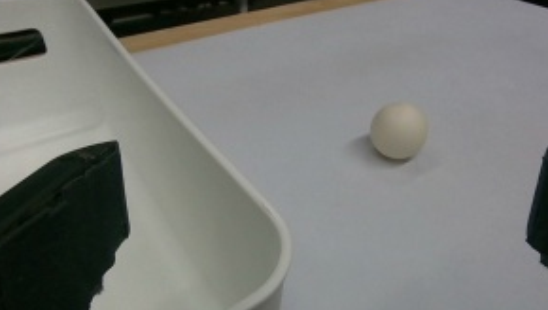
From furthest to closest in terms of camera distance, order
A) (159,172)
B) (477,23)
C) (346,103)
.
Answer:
(477,23), (346,103), (159,172)

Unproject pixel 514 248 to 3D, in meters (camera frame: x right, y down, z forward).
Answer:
(0.140, 0.054, 0.233)

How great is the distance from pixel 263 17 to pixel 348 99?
0.890 feet

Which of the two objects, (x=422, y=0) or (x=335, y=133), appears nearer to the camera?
(x=335, y=133)

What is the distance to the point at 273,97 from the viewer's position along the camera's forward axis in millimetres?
364

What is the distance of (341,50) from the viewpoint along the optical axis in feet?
1.47

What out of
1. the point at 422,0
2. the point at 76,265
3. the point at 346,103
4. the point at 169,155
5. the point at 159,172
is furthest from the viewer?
the point at 422,0

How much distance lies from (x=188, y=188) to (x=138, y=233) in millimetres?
74

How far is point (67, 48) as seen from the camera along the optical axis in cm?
29.8

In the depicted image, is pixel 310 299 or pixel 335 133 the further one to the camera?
pixel 335 133

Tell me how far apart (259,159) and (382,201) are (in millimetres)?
90

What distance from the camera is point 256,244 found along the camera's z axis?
0.444 feet

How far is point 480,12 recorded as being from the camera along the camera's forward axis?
22.27 inches

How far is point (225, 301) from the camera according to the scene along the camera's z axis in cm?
18.8

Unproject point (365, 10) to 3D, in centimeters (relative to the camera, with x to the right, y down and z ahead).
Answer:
(12.7, -20.0, 55.8)

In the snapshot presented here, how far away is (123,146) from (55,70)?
80 millimetres

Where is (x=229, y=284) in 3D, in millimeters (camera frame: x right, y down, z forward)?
(-19, 55, 175)

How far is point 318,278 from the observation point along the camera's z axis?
0.22 meters

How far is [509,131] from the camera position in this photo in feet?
1.08

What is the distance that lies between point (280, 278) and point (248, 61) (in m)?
0.34

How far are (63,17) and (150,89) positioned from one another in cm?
15.5

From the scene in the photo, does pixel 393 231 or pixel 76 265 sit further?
pixel 393 231

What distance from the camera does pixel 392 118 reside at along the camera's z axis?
27.8 centimetres
